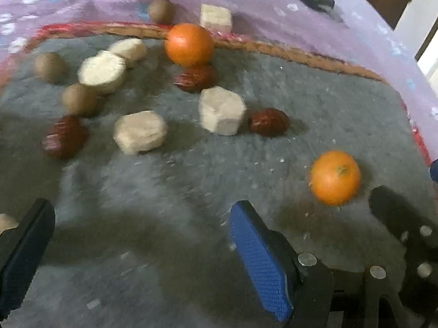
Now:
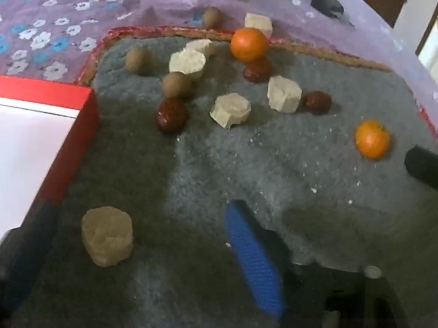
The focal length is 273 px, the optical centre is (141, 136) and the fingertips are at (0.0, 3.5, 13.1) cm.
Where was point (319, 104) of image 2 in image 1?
[271, 125]
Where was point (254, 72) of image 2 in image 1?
[190, 80]
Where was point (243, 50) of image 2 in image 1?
[180, 52]
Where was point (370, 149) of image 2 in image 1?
[330, 192]
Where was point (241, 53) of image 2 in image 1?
[177, 56]
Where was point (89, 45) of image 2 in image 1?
[18, 46]
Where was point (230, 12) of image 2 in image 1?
[184, 3]
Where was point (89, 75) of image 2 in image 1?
[2, 84]
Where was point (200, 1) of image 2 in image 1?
out of view
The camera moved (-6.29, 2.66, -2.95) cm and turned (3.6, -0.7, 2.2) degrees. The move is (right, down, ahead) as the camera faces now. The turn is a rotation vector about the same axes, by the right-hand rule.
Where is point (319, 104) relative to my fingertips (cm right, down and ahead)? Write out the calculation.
In image 1: (271, 125)
Lens distortion: too large to triangulate
Depth by eye ≈ 19.0 cm
Right of the camera ≈ 14.7 cm
Down from the camera ≈ -2.6 cm
Offset = (right, down, depth) − fingertips = (14.7, -2.6, 19.0) − (0.0, 3.5, 13.1) = (14.7, -6.1, 5.9) cm
Would the fingertips close on that exact spot? no
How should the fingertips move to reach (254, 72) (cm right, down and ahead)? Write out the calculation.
In image 1: (190, 80)
Lens distortion: too large to triangulate
Depth by eye ≈ 21.6 cm
Right of the camera ≈ 9.7 cm
Down from the camera ≈ -5.5 cm
Offset = (right, down, depth) − fingertips = (9.7, -5.5, 21.6) − (0.0, 3.5, 13.1) = (9.7, -9.0, 8.5) cm
Would the fingertips close on that exact spot? no
